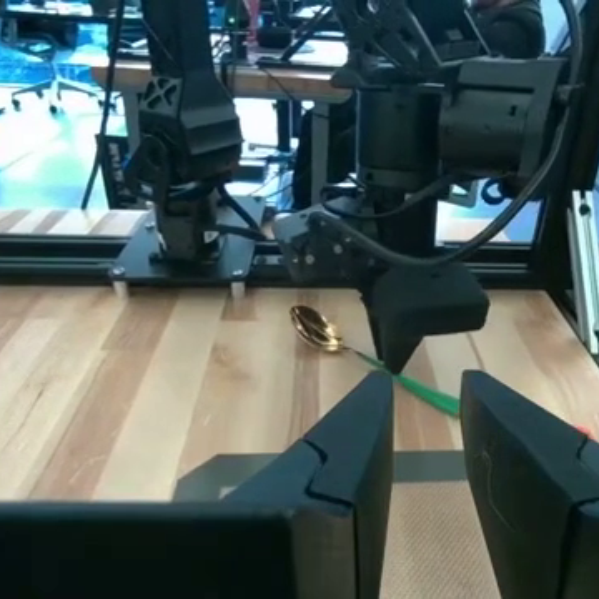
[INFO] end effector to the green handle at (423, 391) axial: 27.1 cm.
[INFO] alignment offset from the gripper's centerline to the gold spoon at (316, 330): 6.8 cm to the left; 12.7 cm down.
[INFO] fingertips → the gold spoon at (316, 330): 37.3 cm.
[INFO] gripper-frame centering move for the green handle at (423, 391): 2.1 cm to the right; 14.8 cm down.
